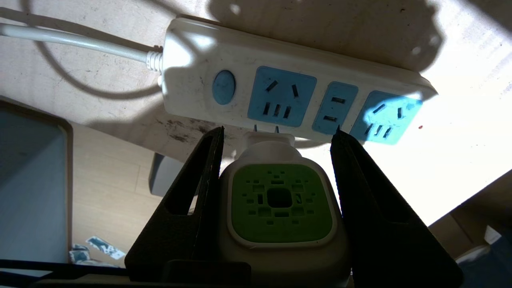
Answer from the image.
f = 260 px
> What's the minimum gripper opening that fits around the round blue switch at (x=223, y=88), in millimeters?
13 mm
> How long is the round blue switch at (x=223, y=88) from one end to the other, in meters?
0.021 m
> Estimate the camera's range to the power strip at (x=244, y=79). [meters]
0.149 m
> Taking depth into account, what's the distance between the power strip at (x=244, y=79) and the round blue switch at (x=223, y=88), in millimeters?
14 mm
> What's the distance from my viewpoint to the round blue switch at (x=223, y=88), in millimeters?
152 mm
